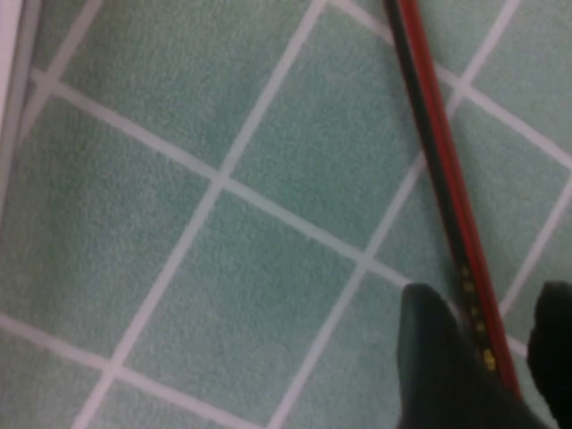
What is the distance between the pen at 440,171 and the spot at pixel 243,168, measured point to point? A rough figure will do. Answer in a sentence.
Answer: The pen at 440,171 and the spot at pixel 243,168 sit about 2 inches from each other.
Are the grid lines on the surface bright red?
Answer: No, they're pale, whitish lines.
So how far away from us is the pen at 440,171 in this picture? A rough figure will do. Answer in a sentence.
Answer: The pen at 440,171 has a depth from the camera of 5 inches.
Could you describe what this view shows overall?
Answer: A slim red and black stick-like object, possibly a pen or pencil, lies on a green surface marked with a grid of pale lines. Two dark, blurry gripper fingers reach in at the lower right, on either side of one end of it. Part of a whitish object shows at the left edge.
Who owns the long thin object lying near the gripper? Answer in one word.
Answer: Unknown
